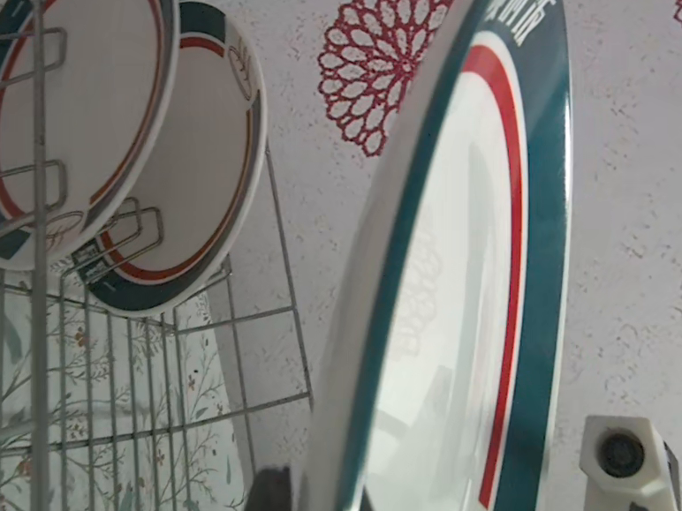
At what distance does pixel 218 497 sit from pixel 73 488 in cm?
21.1

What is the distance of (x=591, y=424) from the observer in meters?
0.32

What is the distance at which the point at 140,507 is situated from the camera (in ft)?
1.49

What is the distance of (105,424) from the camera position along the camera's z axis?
43.7 centimetres

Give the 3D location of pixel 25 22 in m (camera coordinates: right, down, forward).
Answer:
(-0.194, -0.134, 0.337)

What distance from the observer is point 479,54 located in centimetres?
14.2

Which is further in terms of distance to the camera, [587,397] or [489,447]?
[587,397]

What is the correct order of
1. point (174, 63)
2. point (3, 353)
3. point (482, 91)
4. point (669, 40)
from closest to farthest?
1. point (482, 91)
2. point (174, 63)
3. point (3, 353)
4. point (669, 40)

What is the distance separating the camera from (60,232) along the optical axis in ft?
0.94

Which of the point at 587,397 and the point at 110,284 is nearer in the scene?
the point at 110,284

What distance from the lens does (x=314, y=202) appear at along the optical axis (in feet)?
2.28

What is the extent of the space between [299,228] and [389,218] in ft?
2.05

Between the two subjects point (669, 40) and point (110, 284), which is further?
point (669, 40)

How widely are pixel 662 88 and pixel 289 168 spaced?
0.41 meters

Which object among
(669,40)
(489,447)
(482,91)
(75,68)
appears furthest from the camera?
(669,40)

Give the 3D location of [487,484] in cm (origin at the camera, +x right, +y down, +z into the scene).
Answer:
(4.8, 7.1, 21.7)

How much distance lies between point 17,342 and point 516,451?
0.30 meters

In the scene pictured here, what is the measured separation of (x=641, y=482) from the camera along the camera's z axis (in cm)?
30.0

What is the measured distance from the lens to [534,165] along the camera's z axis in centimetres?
20.7

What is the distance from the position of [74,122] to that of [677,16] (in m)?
0.60

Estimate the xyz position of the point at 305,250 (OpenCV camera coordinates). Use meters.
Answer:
(-0.046, -0.010, 0.699)

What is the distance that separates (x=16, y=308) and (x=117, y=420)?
12.2cm

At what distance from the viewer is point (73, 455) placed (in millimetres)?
400
